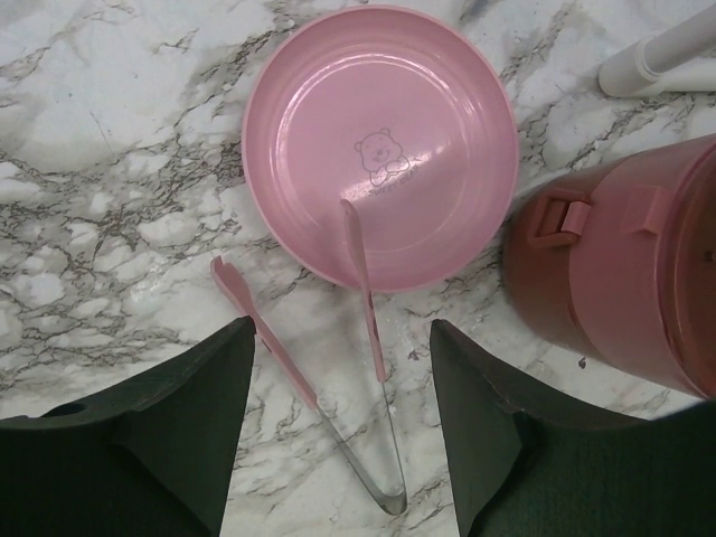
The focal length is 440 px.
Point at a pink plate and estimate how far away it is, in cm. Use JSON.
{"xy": [376, 111], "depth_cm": 32.7}
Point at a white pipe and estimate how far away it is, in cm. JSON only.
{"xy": [632, 73], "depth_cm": 32.5}
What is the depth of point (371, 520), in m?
0.350
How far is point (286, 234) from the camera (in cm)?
30.5
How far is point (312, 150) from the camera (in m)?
0.320
